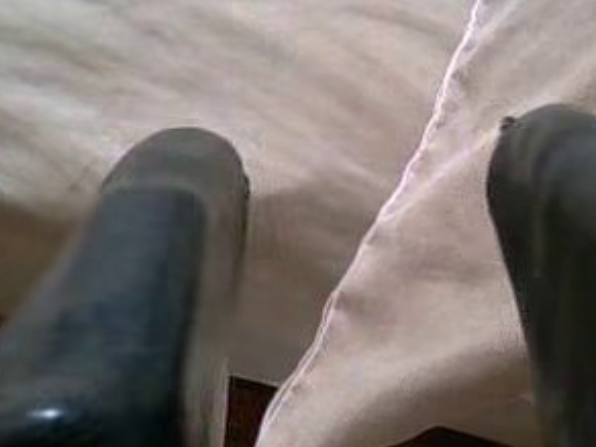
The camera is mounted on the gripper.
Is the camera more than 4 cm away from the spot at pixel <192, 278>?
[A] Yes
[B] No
[A]
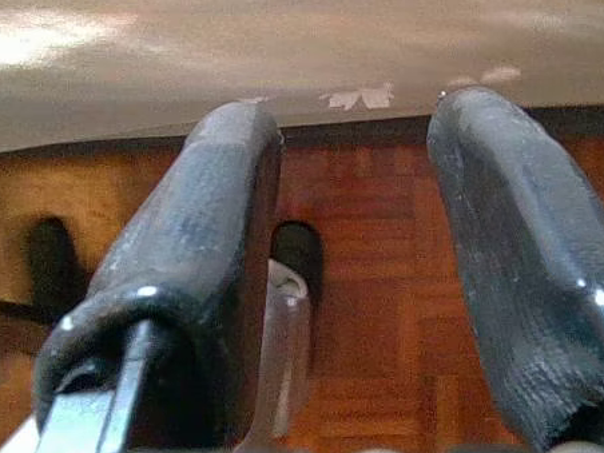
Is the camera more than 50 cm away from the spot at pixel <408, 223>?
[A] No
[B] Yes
[B]
